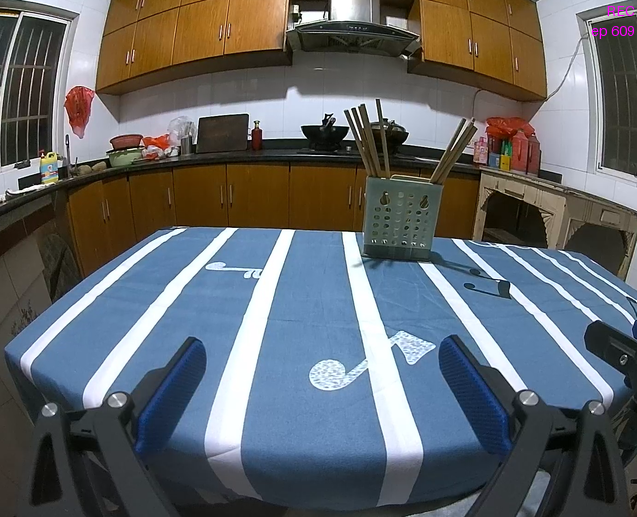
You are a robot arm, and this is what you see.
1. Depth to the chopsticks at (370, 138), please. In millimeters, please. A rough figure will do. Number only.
398
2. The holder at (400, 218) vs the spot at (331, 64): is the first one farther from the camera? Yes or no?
no
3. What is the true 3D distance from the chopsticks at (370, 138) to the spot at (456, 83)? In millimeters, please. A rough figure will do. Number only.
2093
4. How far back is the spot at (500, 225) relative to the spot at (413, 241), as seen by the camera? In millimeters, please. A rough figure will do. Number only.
1083
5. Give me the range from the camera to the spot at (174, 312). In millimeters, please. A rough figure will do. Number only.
309
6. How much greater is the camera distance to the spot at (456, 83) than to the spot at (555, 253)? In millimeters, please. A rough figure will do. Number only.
1164
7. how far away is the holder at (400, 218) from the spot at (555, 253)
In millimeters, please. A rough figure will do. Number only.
540
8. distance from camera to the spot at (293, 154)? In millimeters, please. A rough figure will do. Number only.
1520
